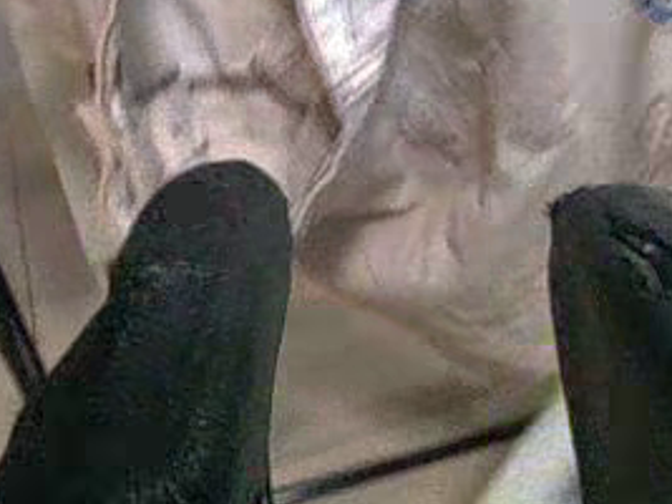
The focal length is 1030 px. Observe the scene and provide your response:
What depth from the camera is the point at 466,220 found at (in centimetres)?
55.4

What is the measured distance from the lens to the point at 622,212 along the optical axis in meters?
0.09

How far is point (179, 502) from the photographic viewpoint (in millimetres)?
64

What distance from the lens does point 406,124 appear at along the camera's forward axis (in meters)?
0.54

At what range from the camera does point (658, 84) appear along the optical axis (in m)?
0.59

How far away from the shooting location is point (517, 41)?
18.38 inches

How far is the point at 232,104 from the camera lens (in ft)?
1.63

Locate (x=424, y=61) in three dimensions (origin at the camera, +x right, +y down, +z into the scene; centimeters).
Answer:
(4.3, -9.3, 49.0)

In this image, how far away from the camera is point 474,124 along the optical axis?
502 mm

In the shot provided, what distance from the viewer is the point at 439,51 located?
1.569 ft
